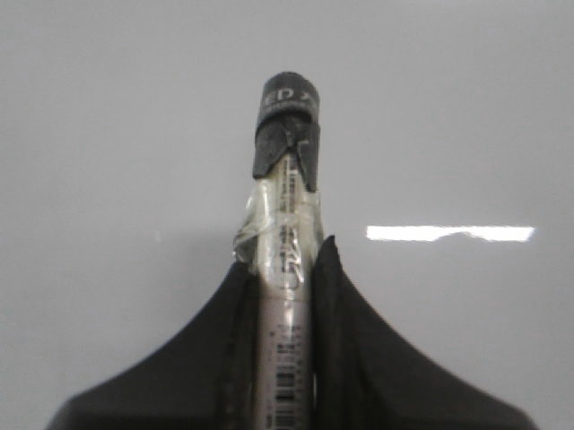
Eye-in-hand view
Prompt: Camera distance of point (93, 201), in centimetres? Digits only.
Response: 23

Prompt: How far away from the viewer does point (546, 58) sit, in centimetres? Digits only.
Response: 22

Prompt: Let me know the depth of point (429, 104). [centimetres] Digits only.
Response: 22

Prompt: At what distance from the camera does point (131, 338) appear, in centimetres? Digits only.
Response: 22

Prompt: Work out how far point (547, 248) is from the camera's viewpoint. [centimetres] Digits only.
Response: 20

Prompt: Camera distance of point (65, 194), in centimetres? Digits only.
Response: 23

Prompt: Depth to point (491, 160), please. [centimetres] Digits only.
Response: 21

